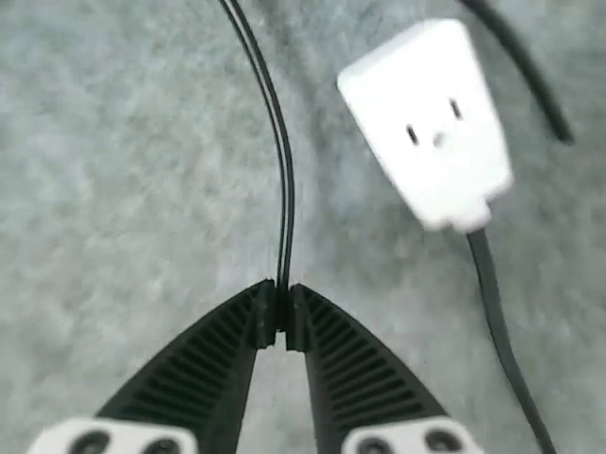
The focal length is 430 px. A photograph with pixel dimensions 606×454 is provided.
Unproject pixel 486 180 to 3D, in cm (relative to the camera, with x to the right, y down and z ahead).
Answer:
(4.7, -1.3, 11.7)

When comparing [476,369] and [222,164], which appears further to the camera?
[476,369]

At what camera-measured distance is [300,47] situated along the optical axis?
11.8 cm

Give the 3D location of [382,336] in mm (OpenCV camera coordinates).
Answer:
(26, 40, 158)

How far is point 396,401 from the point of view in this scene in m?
0.09

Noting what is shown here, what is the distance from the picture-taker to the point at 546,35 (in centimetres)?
11.8

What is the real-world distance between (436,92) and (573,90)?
50 millimetres

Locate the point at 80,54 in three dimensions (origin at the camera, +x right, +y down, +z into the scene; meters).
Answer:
(-0.063, -0.047, 0.116)

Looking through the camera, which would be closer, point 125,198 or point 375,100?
point 375,100

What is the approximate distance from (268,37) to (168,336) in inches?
4.20

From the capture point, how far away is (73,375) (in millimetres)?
161

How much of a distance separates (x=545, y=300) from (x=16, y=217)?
0.593 feet

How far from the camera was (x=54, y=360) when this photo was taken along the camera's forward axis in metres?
0.16

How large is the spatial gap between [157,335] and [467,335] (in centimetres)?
11.3

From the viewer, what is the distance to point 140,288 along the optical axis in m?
0.15

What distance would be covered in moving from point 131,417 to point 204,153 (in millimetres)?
76

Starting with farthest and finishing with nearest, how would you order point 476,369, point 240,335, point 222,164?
point 476,369 > point 222,164 > point 240,335

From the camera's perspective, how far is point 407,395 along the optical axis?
0.281 feet

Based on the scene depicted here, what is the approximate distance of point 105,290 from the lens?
14.7 centimetres

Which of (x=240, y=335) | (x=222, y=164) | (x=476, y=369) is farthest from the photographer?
(x=476, y=369)

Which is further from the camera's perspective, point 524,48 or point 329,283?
point 329,283

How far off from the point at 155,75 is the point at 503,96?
9.9 centimetres

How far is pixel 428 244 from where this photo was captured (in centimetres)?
14.4
